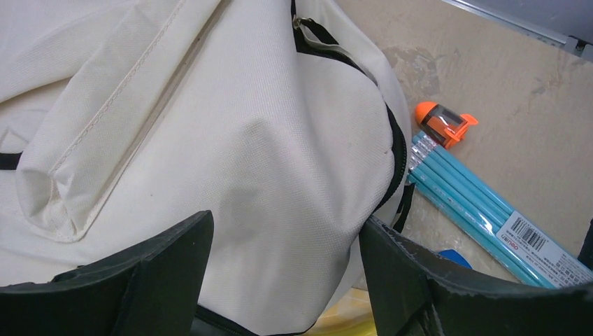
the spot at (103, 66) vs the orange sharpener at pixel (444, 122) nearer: the spot at (103, 66)
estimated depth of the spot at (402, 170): 0.15 m
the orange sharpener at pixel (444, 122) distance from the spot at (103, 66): 0.26 m
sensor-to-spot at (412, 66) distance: 0.31 m
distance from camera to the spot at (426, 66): 0.31 m
